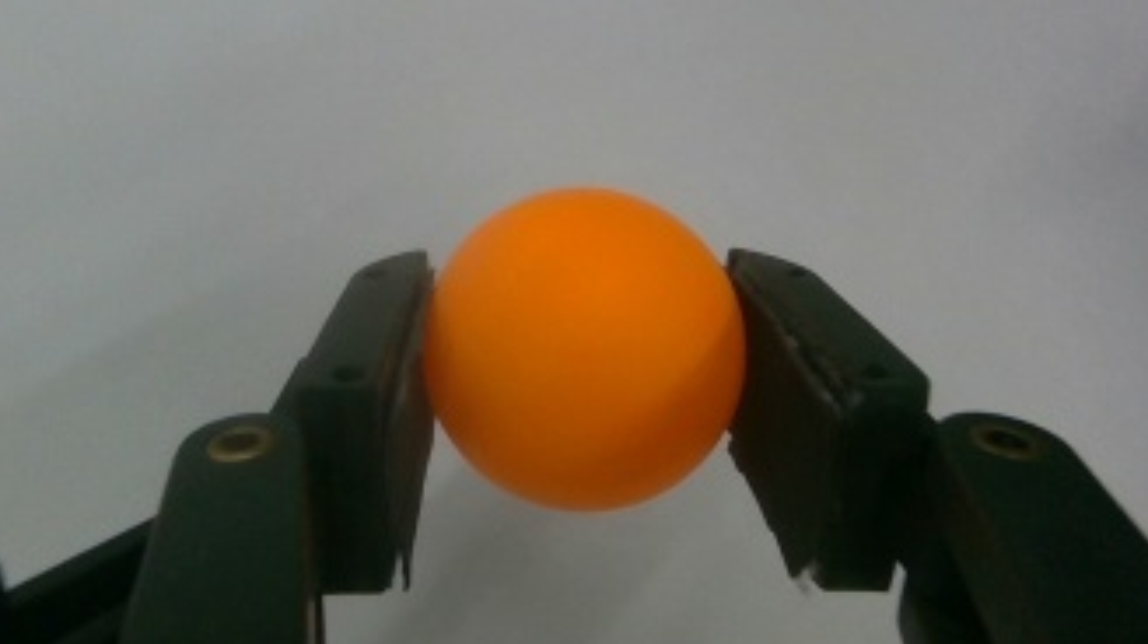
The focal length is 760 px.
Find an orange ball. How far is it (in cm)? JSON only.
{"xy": [582, 351], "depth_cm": 7.6}
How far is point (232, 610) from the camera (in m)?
0.050
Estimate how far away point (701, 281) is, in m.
0.082
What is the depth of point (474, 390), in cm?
8.2
